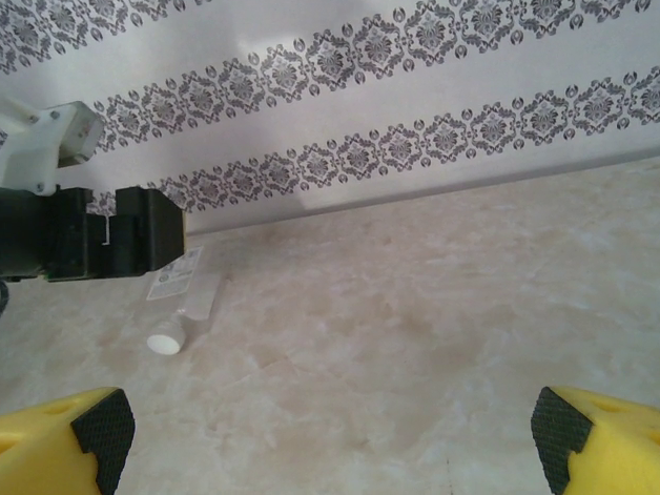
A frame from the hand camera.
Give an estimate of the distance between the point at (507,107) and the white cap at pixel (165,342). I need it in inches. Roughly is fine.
19 in
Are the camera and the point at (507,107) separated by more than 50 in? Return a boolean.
false
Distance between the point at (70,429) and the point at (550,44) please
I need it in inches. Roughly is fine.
21 in
